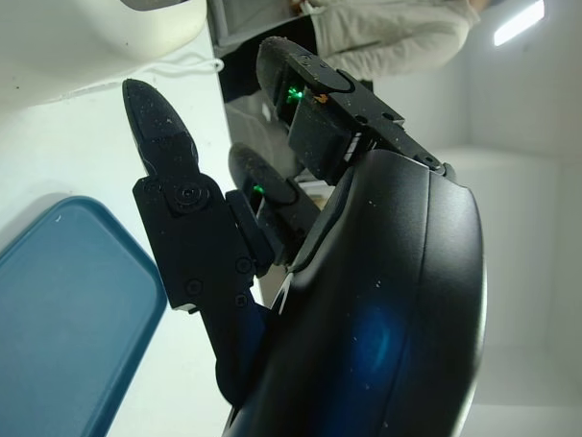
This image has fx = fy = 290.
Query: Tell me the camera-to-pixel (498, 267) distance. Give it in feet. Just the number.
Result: 11.4
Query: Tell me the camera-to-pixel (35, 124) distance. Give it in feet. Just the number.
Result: 0.7
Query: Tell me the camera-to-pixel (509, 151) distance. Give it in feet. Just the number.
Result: 11.0
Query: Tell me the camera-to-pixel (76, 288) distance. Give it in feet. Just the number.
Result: 0.8
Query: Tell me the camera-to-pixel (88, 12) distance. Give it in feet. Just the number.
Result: 0.3
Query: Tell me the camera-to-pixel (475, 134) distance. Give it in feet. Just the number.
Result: 12.0
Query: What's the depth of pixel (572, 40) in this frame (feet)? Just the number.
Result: 8.1
